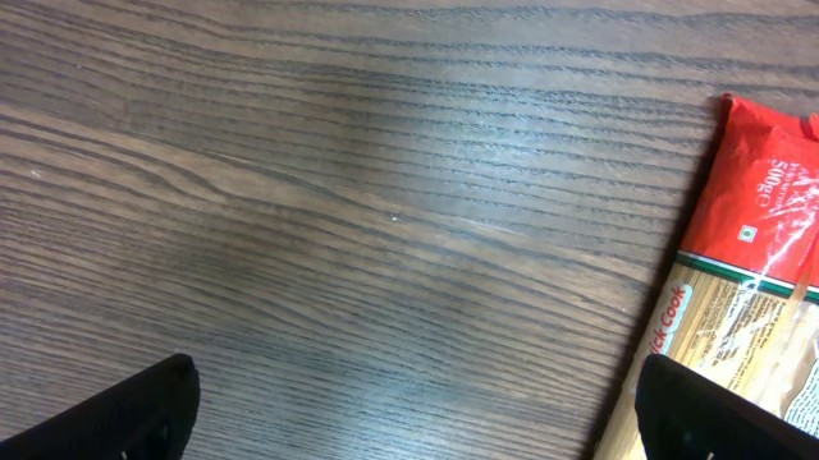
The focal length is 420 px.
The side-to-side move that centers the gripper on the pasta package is 13.0 centimetres to the right.
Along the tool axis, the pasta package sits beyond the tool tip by 6.2 centimetres.
